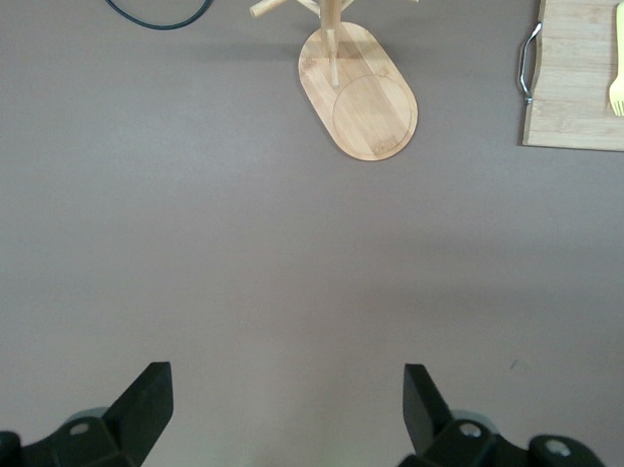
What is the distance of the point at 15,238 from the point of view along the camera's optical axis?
648 mm

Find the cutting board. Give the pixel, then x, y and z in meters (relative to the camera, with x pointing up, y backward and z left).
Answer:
(583, 82), at (0.224, -0.581, -0.403)

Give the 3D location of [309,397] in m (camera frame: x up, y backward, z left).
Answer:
(-0.281, -0.668, 0.004)

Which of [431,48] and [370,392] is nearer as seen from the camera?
[431,48]

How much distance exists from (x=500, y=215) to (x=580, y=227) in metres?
0.13

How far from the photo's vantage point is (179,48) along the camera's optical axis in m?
0.61

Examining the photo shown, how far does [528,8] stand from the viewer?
1.923 ft

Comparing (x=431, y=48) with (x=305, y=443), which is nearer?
(x=431, y=48)

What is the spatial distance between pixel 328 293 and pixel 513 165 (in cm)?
35.5

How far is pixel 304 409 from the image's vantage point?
2.201ft

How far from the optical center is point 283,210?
632 millimetres

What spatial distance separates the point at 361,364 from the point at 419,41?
52.3 cm

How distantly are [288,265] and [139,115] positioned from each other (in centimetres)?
33.4

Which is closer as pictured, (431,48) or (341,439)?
(431,48)

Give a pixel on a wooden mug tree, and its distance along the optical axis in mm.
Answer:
[358,86], 596 mm

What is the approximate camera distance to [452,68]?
600 millimetres

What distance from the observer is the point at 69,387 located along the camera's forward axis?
26.66 inches

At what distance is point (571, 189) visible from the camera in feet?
2.02

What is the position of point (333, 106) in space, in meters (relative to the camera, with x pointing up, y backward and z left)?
(0.194, -0.601, -0.033)
